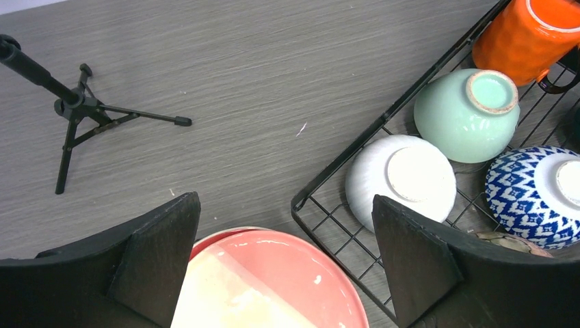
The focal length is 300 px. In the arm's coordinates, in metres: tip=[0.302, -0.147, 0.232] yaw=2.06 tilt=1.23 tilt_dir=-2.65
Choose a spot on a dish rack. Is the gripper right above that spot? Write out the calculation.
Dish rack: pixel (323, 216)
Going straight down, the gripper lands at: (289, 239)
Offset right in the picture ≈ 0.039 m
Offset up in the picture ≈ 0.033 m
Picture right, in the arm's axes = (cos(yaw), sin(yaw)) = (cos(2.06), sin(2.06)) = (-0.470, 0.883)
Picture up, in the arm's axes = (-sin(yaw), cos(yaw)) = (-0.883, -0.470)
Move = offset right * picture right + offset up * picture up = 0.039 * (-0.470, 0.883) + 0.033 * (-0.883, -0.470) = (-0.047, 0.019) m
New position = tip + move = (0.302, -0.147) + (-0.047, 0.019) = (0.255, -0.128) m
Length of the move = sqrt((-0.047)^2 + 0.019^2) = 0.051 m
Lined up (within 0.02 m)? 0.051 >= 0.02, so no
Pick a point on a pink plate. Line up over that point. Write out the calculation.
Pink plate: pixel (262, 281)
Going straight down, the gripper lands at: (289, 239)
Offset right in the picture ≈ -0.028 m
Offset up in the picture ≈ -0.040 m
Picture right, in the arm's axes = (cos(yaw), sin(yaw)) = (cos(2.06), sin(2.06)) = (-0.470, 0.883)
Picture up, in the arm's axes = (-sin(yaw), cos(yaw)) = (-0.883, -0.470)
Move = offset right * picture right + offset up * picture up = -0.028 * (-0.470, 0.883) + (-0.040) * (-0.883, -0.470) = (0.048, -0.006) m
New position = tip + move = (0.302, -0.147) + (0.048, -0.006) = (0.350, -0.153) m
Length of the move = sqrt(0.048^2 + (-0.006)^2) = 0.048 m
Lined up before moving (within 0.02 m)? 0.048 >= 0.02, so no
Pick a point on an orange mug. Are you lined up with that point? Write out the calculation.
Orange mug: pixel (530, 35)
Going straight down, the gripper lands at: (289, 239)
Offset right in the picture ≈ 0.261 m
Offset up in the picture ≈ 0.204 m
Picture right, in the arm's axes = (cos(yaw), sin(yaw)) = (cos(2.06), sin(2.06)) = (-0.470, 0.883)
Picture up, in the arm's axes = (-sin(yaw), cos(yaw)) = (-0.883, -0.470)
Move = offset right * picture right + offset up * picture up = 0.261 * (-0.470, 0.883) + 0.204 * (-0.883, -0.470) = (-0.303, 0.135) m
New position = tip + move = (0.302, -0.147) + (-0.303, 0.135) = (-0.001, -0.012) m
Length of the move = sqrt((-0.303)^2 + 0.135^2) = 0.332 m
Lined up (within 0.02 m)? 0.332 >= 0.02, so no
